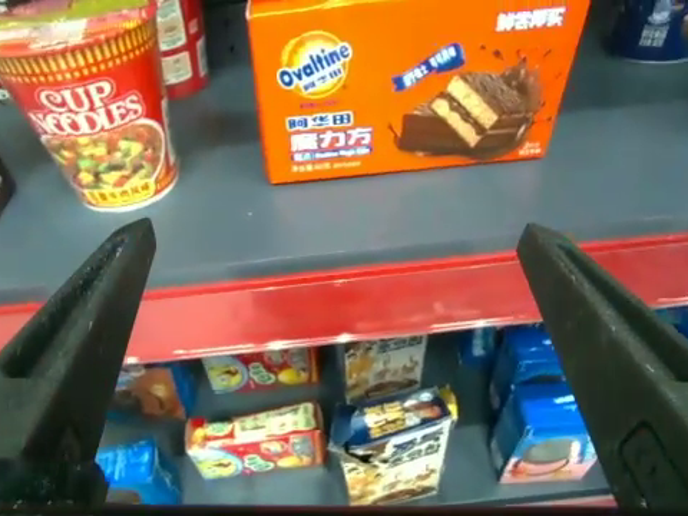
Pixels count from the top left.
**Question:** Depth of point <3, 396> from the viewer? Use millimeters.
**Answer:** 67 mm

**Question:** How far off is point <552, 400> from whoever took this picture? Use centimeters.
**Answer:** 59.3 cm

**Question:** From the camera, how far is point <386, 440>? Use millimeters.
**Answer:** 509 mm

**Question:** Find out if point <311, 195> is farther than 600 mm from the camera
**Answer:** No

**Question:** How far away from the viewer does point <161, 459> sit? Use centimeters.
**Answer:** 60.8 cm

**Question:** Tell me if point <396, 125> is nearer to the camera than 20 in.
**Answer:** Yes

